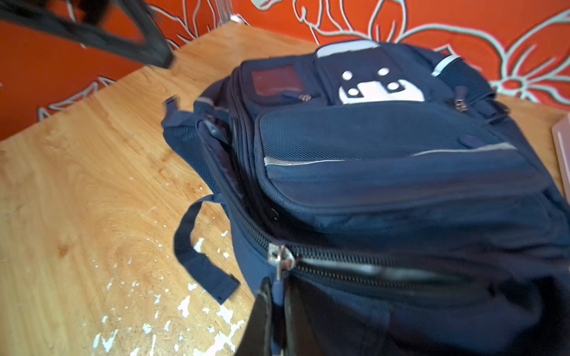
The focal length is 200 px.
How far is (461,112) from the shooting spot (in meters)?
0.311

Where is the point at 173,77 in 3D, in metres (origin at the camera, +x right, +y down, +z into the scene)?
(-0.250, -0.209, 0.475)

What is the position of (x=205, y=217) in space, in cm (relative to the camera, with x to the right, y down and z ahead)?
(-9.4, 5.5, 25.8)

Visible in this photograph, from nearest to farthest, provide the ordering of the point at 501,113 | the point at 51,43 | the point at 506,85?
the point at 501,113, the point at 506,85, the point at 51,43

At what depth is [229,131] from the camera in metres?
0.258

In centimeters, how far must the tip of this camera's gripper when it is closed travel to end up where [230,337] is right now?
13.9

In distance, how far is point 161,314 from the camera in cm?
20.3

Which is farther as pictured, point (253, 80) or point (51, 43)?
point (51, 43)

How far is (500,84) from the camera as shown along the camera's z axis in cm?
35.0

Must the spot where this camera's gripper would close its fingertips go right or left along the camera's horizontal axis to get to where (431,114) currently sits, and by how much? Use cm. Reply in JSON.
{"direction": "right", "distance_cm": 22.2}

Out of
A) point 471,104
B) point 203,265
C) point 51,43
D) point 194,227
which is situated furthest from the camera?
point 51,43

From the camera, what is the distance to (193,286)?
21.4 cm

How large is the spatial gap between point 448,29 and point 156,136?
0.550 meters

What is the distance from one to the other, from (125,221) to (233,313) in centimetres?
18.8

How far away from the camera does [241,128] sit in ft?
0.823

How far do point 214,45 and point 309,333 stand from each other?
0.649m

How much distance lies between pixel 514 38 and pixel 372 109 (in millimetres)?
269

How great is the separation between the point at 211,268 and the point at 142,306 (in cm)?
7.6

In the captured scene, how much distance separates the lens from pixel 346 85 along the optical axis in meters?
0.315

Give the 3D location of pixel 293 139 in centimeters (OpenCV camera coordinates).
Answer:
(1.8, -3.6, 24.2)

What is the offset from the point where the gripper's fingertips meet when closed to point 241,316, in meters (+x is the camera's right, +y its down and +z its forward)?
(-0.035, 0.082, 0.100)

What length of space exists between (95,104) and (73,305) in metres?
0.401

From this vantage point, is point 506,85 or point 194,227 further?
point 506,85

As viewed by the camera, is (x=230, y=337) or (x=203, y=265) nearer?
(x=230, y=337)

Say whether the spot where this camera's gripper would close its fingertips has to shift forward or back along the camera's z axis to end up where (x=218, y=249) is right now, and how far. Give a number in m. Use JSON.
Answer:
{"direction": "forward", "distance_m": 0.138}

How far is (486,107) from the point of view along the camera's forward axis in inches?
12.18

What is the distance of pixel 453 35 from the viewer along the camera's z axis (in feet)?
1.158
